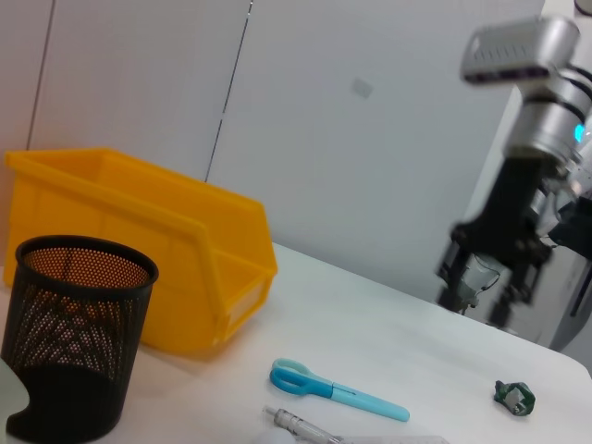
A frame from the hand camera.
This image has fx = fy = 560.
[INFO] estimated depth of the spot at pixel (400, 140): 83.1 centimetres
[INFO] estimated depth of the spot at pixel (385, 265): 87.1 centimetres
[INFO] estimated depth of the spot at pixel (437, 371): 58.9 centimetres
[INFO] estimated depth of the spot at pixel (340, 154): 85.4 centimetres
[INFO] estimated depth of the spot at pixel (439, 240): 84.6 centimetres
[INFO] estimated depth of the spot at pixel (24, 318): 32.0 centimetres
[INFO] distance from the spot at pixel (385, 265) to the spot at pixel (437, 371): 29.6 centimetres
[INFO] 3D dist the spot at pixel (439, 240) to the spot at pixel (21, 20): 61.6 centimetres
